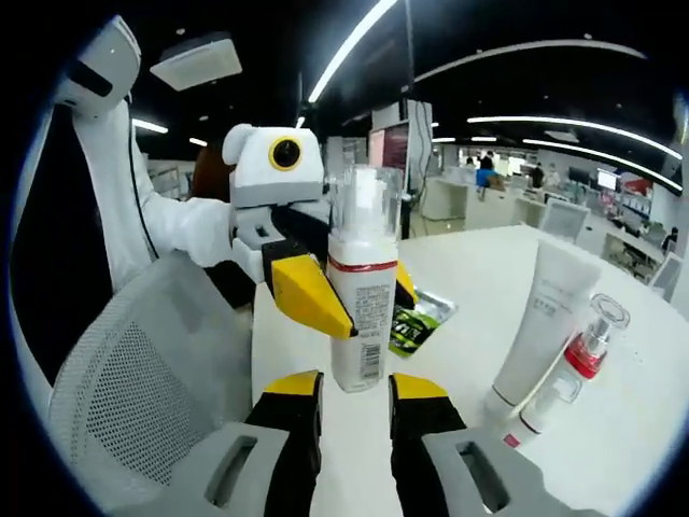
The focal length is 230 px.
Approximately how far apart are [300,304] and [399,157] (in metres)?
0.68

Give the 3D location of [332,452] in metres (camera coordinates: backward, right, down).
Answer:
(-0.166, -0.025, 0.178)

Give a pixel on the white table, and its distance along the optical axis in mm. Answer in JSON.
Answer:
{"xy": [452, 355], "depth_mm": 274}

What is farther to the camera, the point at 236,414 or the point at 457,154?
the point at 457,154

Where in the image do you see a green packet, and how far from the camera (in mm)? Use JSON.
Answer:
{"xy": [415, 318], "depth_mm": 352}

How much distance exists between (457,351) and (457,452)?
0.883ft

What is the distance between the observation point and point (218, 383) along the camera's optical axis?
232 mm

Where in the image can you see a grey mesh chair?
[140,366]

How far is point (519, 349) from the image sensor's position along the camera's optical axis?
0.503 feet

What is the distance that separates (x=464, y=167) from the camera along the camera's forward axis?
281.9 centimetres

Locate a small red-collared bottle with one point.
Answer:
[576,361]

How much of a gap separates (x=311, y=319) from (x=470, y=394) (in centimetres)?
22.9

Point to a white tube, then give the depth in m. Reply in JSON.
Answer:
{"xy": [538, 323], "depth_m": 0.135}

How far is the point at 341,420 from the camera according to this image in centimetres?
20.2

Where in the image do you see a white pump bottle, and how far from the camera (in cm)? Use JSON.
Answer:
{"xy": [361, 296], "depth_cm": 9.6}

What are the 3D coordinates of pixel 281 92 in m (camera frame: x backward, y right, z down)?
(-2.678, -1.230, -2.840)

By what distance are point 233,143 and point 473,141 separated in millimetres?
5628

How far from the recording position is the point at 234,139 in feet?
0.46

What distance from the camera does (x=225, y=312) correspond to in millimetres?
303

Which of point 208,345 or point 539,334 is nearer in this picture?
point 539,334

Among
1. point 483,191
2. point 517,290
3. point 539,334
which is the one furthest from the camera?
point 483,191

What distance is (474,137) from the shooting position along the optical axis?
4.09 m

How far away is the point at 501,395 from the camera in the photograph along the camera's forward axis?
17.3cm
